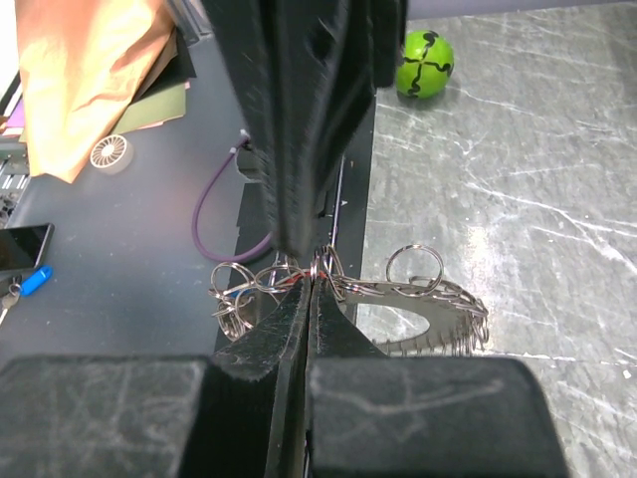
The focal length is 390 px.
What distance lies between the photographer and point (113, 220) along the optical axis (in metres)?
0.55

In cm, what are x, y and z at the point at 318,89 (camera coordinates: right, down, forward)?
(-0.2, -4.6, 12.1)

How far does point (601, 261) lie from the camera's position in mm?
403

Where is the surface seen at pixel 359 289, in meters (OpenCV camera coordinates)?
(0.014, 0.021, 0.160)

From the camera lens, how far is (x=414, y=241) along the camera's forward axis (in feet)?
1.49

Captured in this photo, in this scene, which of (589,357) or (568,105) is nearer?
(589,357)

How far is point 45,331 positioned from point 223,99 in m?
0.41

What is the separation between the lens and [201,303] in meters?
0.47

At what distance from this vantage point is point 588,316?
0.38 metres

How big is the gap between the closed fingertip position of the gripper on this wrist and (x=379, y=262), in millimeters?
308

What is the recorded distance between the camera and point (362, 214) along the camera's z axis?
0.48 meters

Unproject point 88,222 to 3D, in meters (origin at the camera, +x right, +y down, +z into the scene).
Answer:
(-0.341, -0.021, 0.556)

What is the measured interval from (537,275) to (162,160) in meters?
0.52

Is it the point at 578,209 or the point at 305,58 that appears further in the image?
the point at 578,209

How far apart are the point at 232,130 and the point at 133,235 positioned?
204 millimetres

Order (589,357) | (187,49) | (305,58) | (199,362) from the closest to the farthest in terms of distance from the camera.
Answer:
(199,362), (305,58), (589,357), (187,49)

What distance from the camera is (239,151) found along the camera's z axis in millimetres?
551

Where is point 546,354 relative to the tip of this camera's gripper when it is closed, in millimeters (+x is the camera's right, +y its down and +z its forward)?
(220, 95, 226)

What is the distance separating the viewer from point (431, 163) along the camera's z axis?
494 millimetres

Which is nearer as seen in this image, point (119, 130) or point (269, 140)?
point (269, 140)

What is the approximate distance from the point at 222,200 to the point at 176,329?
0.17 meters

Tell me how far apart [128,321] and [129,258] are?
86 millimetres

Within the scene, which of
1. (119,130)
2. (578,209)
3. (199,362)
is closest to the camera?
(199,362)

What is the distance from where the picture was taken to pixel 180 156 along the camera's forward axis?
1.890 ft

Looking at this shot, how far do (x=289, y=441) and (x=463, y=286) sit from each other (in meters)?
0.39

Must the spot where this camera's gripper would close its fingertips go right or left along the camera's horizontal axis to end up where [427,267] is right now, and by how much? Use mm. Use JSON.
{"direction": "right", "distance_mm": 119}

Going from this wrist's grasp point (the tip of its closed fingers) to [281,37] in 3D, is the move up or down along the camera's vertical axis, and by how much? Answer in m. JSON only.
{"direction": "up", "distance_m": 0.078}
